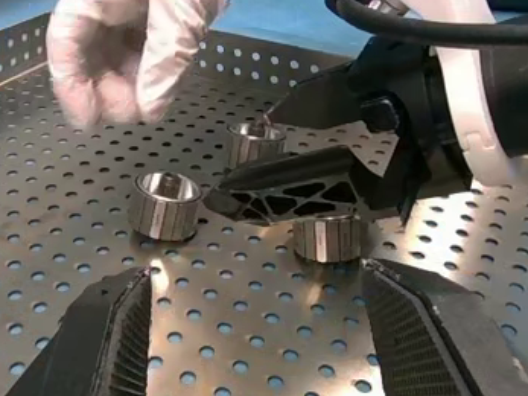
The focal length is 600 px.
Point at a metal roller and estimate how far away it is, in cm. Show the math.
Pixel: (163, 206)
Endpoints: (131, 200), (197, 212)
Apparent size = √((197 - 131)² + (212 - 200)²) = 67 px
Actual size ≈ 3.4 cm
Depth = focal length × actual size / apparent size = 600 × 3.4 / 67 = 30.4 cm
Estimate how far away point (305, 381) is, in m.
0.235
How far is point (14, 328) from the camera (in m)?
0.264
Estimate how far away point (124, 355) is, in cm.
8.0
